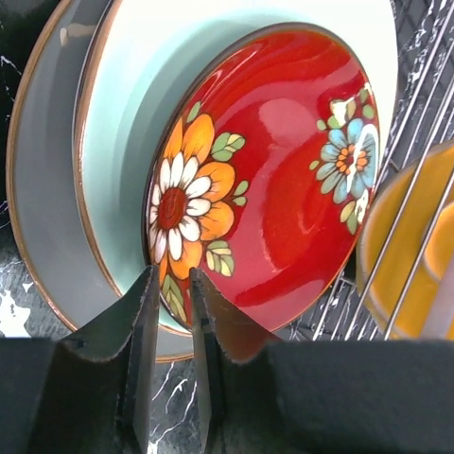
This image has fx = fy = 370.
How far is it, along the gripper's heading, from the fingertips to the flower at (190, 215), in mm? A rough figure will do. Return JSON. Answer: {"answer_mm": 29}
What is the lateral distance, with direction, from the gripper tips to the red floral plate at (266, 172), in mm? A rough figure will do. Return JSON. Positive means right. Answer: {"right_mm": 44}
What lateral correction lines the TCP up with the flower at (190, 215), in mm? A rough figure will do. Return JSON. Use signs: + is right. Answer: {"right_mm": 5}
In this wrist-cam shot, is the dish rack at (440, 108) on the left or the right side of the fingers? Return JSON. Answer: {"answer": "right"}
